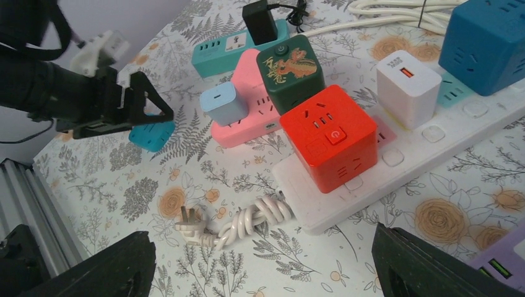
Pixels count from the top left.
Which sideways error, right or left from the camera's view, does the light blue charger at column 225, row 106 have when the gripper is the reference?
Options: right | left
left
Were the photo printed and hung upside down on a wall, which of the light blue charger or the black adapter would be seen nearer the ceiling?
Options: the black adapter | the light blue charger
the light blue charger
